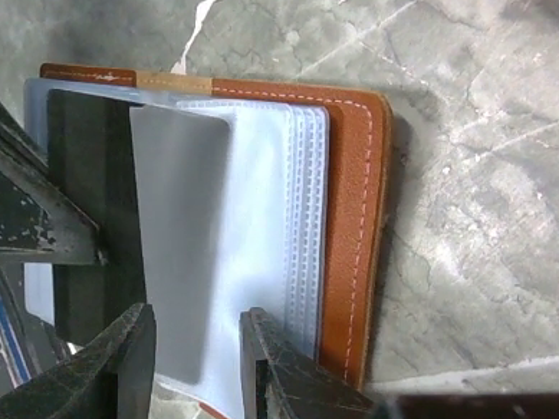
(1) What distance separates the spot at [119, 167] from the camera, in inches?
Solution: 6.6 in.
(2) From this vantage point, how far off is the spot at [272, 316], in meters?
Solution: 0.146 m.
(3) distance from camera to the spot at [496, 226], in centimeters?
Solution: 11.4 cm.
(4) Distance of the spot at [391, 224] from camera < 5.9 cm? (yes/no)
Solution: No.
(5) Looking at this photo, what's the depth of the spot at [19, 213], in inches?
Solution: 6.3 in.
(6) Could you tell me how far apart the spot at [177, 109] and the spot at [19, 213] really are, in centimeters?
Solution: 5.6 cm.
